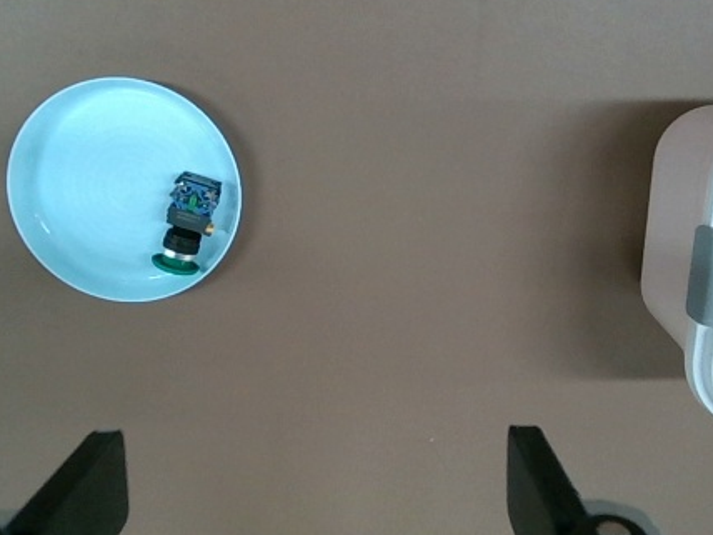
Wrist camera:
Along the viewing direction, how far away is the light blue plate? 52.2 centimeters.
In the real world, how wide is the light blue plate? Around 18.6 centimeters across.
